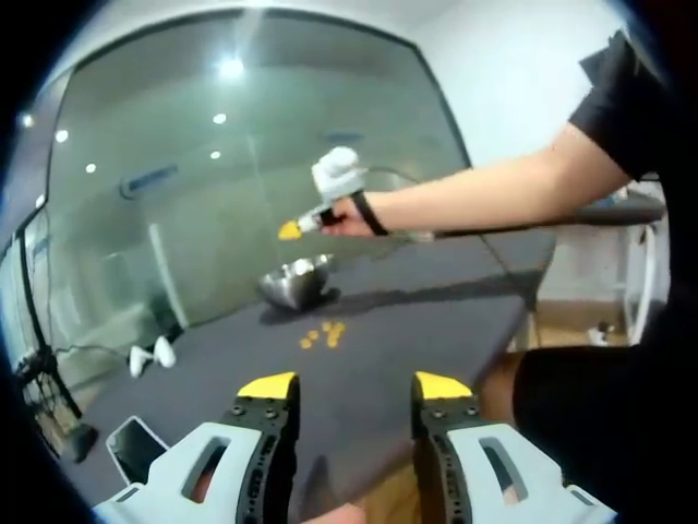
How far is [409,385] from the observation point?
18.9 cm

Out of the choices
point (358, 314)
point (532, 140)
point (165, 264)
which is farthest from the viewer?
point (532, 140)

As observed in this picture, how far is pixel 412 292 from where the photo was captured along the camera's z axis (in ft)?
1.37

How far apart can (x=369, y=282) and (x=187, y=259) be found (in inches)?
23.74

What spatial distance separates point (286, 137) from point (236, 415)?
3.101ft

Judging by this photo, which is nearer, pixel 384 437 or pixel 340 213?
pixel 384 437

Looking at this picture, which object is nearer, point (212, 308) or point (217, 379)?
point (217, 379)

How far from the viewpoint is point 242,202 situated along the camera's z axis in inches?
28.29

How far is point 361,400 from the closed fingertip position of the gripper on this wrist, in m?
0.10

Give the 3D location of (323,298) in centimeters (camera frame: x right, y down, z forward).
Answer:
(-7.7, 7.7, 54.3)

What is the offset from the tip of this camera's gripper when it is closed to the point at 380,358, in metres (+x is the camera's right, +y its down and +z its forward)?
(0.030, 0.055, 0.123)

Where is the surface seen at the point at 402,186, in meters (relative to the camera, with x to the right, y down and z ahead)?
(0.240, -0.408, 1.116)

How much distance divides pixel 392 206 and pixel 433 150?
46.77 inches

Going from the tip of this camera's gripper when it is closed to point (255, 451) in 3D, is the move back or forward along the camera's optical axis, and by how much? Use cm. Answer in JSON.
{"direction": "back", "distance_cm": 7.7}

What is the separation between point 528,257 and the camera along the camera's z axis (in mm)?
383

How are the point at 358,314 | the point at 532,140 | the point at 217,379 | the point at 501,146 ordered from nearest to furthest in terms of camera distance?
1. the point at 217,379
2. the point at 358,314
3. the point at 532,140
4. the point at 501,146

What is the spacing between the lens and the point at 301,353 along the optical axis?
12.14 inches

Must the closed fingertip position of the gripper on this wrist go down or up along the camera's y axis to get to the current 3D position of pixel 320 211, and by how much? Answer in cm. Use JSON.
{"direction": "up", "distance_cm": 14.0}

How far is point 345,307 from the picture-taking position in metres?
0.44

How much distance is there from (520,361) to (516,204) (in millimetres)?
306

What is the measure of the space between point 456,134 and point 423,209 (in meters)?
1.55

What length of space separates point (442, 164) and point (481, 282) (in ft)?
3.94

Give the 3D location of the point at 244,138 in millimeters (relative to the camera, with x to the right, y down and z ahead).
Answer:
(-415, -477, 695)

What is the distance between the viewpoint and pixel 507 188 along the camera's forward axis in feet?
0.76

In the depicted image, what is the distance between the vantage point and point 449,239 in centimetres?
78.7

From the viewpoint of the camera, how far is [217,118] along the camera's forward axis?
62.3 centimetres

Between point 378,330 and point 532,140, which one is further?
point 532,140
